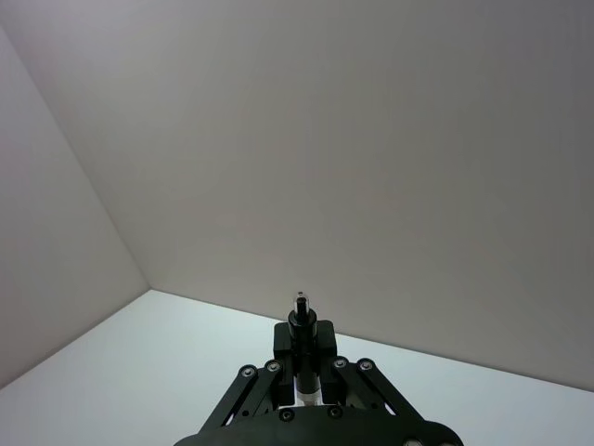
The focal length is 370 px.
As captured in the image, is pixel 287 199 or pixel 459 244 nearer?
pixel 459 244

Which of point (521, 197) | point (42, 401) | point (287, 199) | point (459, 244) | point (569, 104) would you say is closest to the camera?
point (569, 104)

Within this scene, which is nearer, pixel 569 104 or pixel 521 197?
pixel 569 104

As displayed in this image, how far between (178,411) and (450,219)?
451 mm

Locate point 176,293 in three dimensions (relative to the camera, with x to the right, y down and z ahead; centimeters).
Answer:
(-27.9, 16.6, 86.8)

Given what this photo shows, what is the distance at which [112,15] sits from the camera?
1.632 feet

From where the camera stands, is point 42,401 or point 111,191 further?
point 111,191

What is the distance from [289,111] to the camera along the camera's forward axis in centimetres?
39.7

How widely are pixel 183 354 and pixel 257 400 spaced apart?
0.56m

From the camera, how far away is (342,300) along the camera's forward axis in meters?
0.51

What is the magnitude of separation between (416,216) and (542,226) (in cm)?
10.8

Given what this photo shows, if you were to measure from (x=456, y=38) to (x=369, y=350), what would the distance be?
388mm

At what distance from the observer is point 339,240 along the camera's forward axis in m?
0.45

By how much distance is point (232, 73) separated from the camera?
42.0cm

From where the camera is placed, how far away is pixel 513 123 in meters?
0.27

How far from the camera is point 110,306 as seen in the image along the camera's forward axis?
2.761ft

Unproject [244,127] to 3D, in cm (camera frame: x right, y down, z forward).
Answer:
(-6.2, -11.9, 45.5)

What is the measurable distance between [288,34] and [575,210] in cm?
28.9

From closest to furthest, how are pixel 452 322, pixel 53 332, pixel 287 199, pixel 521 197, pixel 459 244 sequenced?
1. pixel 521 197
2. pixel 459 244
3. pixel 452 322
4. pixel 287 199
5. pixel 53 332

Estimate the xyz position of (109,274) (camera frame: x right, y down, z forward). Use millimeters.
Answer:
(-424, 117, 833)

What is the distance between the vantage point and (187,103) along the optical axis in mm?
495

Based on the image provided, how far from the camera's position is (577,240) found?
284 mm

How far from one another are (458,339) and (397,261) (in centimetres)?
11.4
